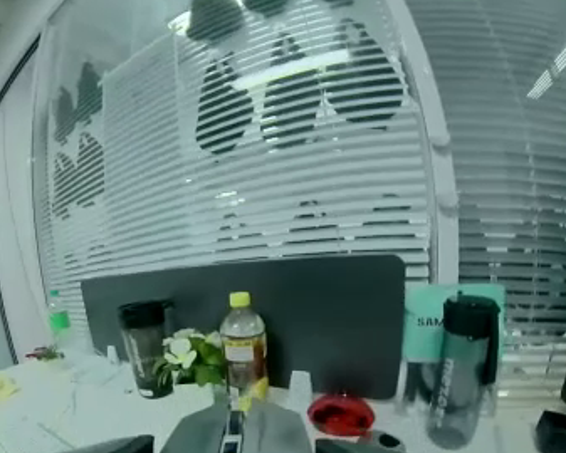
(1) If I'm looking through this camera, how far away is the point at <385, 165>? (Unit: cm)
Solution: 44.1 centimeters
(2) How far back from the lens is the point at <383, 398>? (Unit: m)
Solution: 0.336 meters
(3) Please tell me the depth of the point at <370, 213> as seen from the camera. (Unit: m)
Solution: 0.437 meters
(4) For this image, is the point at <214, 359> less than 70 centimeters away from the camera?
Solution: Yes
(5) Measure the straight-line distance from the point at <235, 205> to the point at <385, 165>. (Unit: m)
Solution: 0.284 meters
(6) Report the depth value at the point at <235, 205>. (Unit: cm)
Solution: 52.1 centimeters
